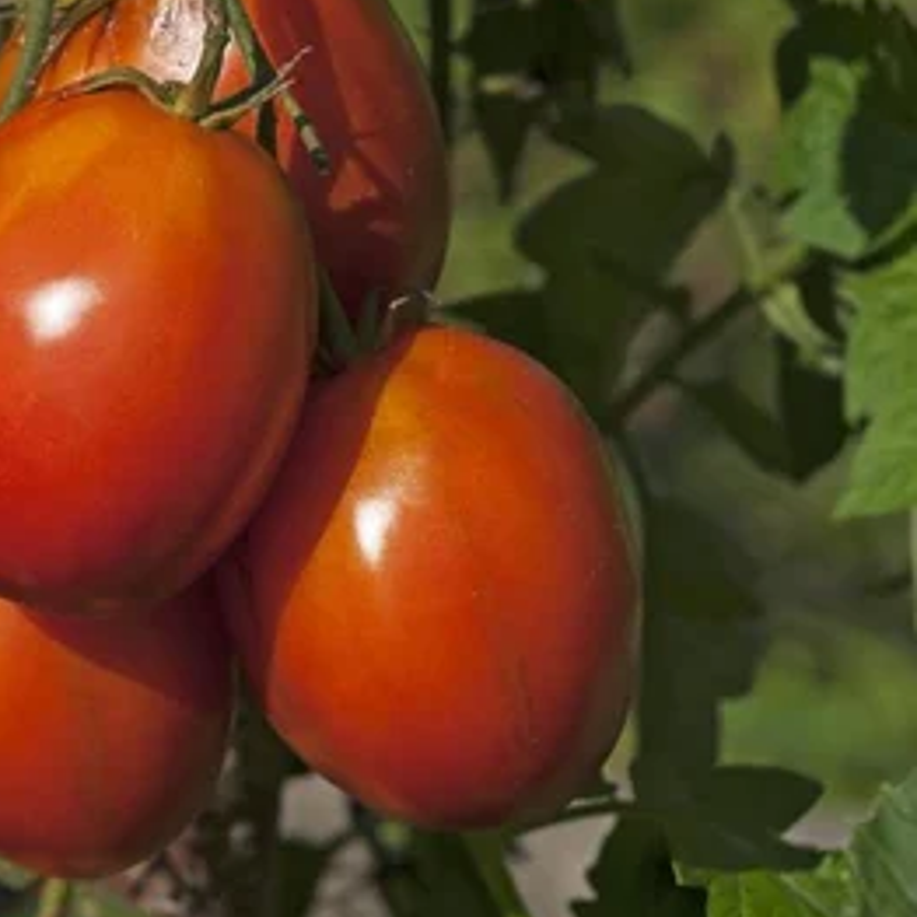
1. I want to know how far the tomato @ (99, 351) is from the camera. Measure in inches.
Approximately 29.3 inches.
